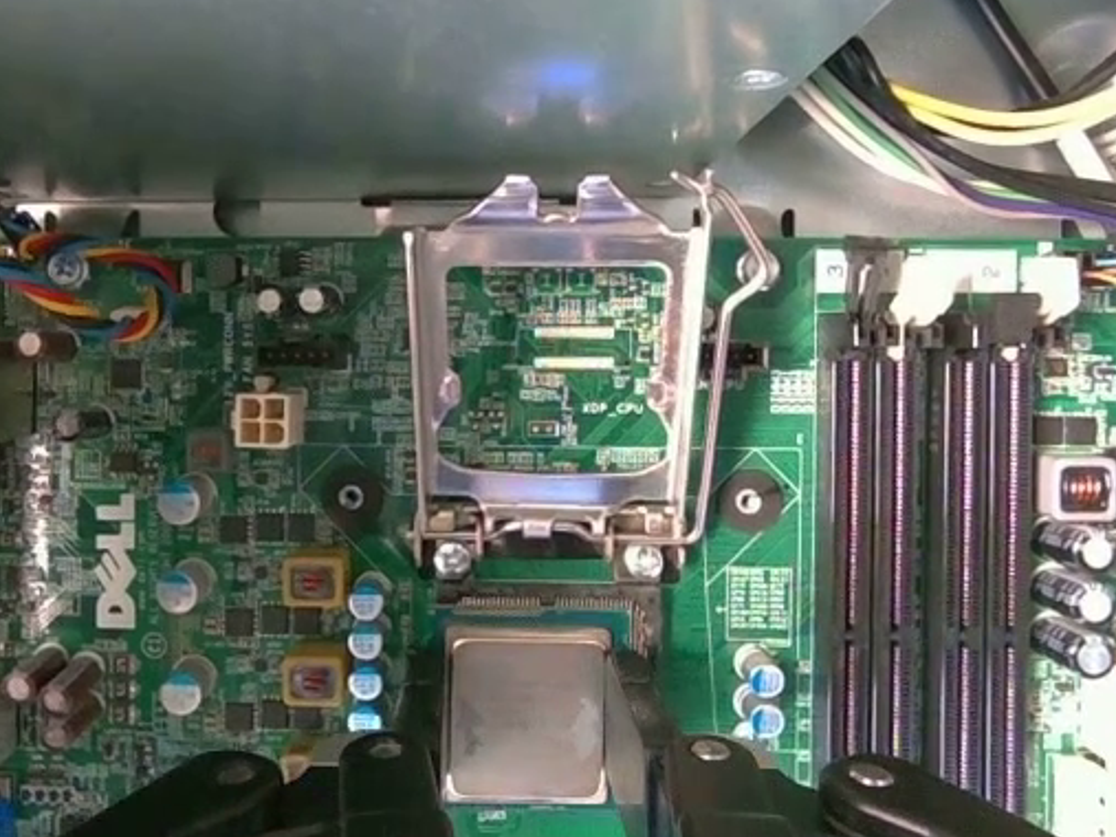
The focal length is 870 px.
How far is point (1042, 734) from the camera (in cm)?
16.1
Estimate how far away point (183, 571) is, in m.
0.160
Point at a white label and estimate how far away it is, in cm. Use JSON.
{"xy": [115, 611], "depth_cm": 16.8}
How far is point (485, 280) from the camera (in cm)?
16.5
